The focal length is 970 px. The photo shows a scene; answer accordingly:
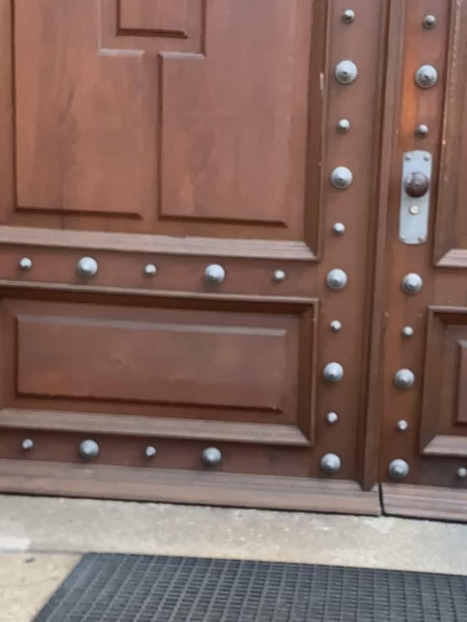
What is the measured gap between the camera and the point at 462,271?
2.95 m

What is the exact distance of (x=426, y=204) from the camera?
2.95 m

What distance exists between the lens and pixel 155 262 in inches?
121

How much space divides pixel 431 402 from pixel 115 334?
40.4 inches

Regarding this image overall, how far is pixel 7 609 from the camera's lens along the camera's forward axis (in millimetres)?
2318

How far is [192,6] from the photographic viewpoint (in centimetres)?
297

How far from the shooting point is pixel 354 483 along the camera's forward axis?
10.0 ft

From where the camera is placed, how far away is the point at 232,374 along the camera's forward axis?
3.11 metres

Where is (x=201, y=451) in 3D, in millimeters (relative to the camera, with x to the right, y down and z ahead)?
(-106, 463, 3180)

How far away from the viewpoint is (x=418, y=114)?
2.92 m

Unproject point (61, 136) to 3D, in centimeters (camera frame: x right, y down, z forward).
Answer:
(-53, -54, 308)

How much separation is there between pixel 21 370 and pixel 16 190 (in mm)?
575

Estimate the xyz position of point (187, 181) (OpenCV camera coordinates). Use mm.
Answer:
(-139, -397, 3038)

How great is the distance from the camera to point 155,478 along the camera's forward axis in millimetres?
3117
